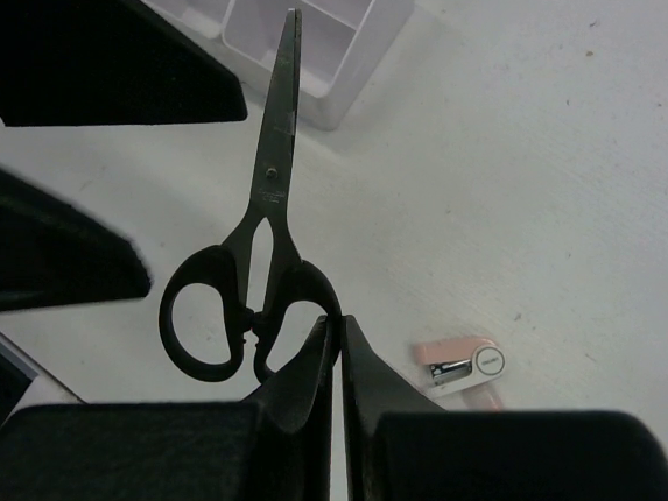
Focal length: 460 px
Relative to the camera, is the scissors at (268, 207) farther off than the spot at (515, 470)?
yep
In terms of distance to the camera, which is greater: the spot at (454, 371) or the spot at (400, 148)?
the spot at (400, 148)
Based on this photo, what's the distance between the scissors at (268, 207) and the spot at (454, 371), in cm? No need to be exact.
26 cm
How far apart are the spot at (400, 148) and the spot at (515, 470) in real space, point to point, in cm? No need to be exact.
38 cm
How far is the spot at (25, 350) from where the picture was taken, in cm? No need to be exact.
40 cm
